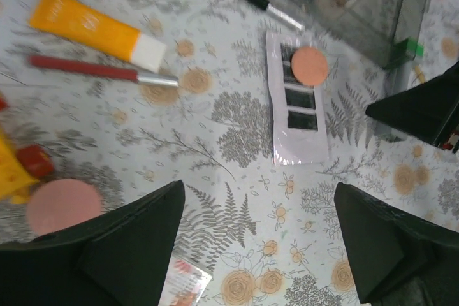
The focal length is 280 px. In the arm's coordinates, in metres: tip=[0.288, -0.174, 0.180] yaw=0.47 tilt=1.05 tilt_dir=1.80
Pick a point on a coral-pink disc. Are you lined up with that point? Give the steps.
Coral-pink disc: at (64, 204)
Going straight down, the gripper lands at: (201, 190)
Offset right in the picture ≈ -0.124 m
Offset up in the picture ≈ -0.014 m
Picture right, in the arm's axes = (cos(yaw), sin(yaw)) = (cos(0.47), sin(0.47)) = (0.892, 0.453)
Picture up, in the arm's axes = (-sin(yaw), cos(yaw)) = (-0.453, 0.892)
Move = offset right × picture right + offset up × picture up = -0.124 × (0.892, 0.453) + (-0.014) × (-0.453, 0.892) = (-0.104, -0.069) m
New position = tip + move = (0.288, -0.174) + (-0.104, -0.069) = (0.184, -0.243) m
Length of the move = √((-0.104)² + (-0.069)²) = 0.125 m
Lined up (within 0.02 m)? 0.125 ≥ 0.02, so no
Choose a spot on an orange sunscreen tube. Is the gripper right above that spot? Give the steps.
Orange sunscreen tube: at (62, 17)
Going straight down, the gripper lands at: (201, 190)
Offset right in the picture ≈ -0.138 m
Offset up in the picture ≈ 0.159 m
Picture right, in the arm's axes = (cos(yaw), sin(yaw)) = (cos(0.47), sin(0.47)) = (0.892, 0.453)
Picture up, in the arm's axes = (-sin(yaw), cos(yaw)) = (-0.453, 0.892)
Move = offset right × picture right + offset up × picture up = -0.138 × (0.892, 0.453) + 0.159 × (-0.453, 0.892) = (-0.195, 0.079) m
New position = tip + move = (0.288, -0.174) + (-0.195, 0.079) = (0.093, -0.095) m
Length of the move = √((-0.195)² + 0.079²) = 0.210 m
Lined up (within 0.02 m)? 0.210 ≥ 0.02, so no
